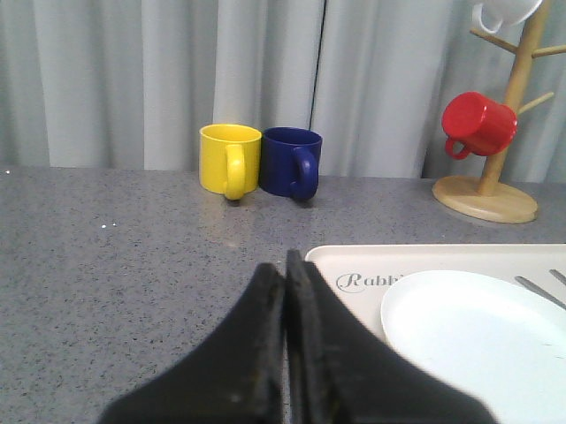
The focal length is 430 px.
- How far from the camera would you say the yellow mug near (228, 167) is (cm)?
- 56.0 centimetres
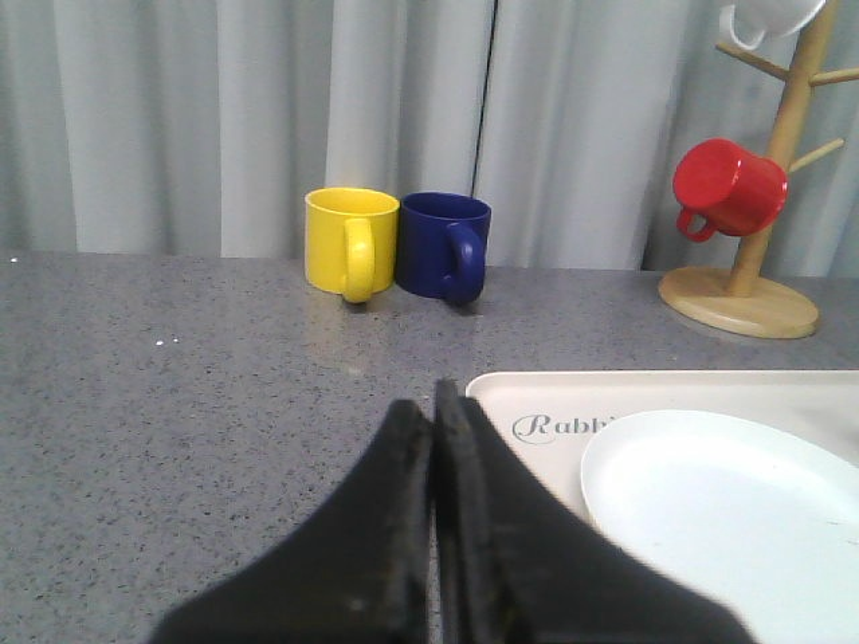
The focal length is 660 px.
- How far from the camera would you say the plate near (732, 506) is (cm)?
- 38.7 centimetres
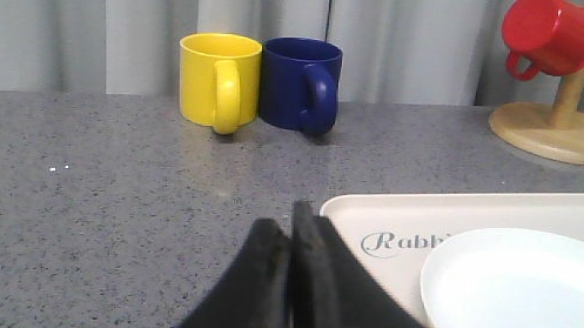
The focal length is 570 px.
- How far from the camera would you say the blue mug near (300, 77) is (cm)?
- 59.3 centimetres
